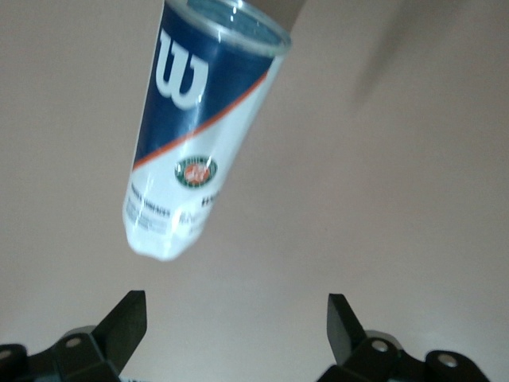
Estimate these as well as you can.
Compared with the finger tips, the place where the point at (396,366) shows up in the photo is lower.
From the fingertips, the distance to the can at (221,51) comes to 13.5 centimeters.
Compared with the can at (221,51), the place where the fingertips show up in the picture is lower.
